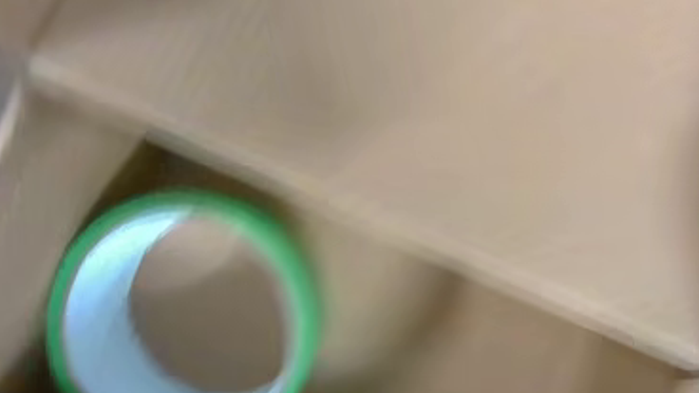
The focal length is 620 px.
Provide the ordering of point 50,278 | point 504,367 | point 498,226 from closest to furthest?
1. point 498,226
2. point 50,278
3. point 504,367

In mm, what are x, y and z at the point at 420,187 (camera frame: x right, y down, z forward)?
(18, -2, 155)

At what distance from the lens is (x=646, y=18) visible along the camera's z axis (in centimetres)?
16.2

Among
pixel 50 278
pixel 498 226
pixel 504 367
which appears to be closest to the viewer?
pixel 498 226

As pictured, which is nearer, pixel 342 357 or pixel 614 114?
pixel 614 114

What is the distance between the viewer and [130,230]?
22.2 cm

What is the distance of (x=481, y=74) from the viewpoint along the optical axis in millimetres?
160

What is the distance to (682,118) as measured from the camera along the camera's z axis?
0.514 feet

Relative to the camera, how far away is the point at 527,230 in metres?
0.152

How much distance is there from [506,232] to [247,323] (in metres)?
0.140

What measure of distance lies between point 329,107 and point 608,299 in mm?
85

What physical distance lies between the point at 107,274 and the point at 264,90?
117 millimetres

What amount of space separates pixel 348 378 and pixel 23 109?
159 millimetres

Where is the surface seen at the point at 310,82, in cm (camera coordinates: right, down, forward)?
(-1.0, -2.9, 15.9)

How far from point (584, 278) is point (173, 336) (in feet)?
0.577

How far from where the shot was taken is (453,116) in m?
0.158

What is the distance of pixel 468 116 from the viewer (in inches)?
6.21

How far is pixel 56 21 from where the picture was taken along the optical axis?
0.161 meters

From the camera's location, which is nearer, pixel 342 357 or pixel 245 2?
pixel 245 2

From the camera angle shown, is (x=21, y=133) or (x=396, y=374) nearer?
(x=21, y=133)

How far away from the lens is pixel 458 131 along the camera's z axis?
6.18 inches

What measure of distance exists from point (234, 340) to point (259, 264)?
1.31 inches

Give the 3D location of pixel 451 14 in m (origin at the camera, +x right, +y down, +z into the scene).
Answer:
(0.027, -0.048, 0.162)
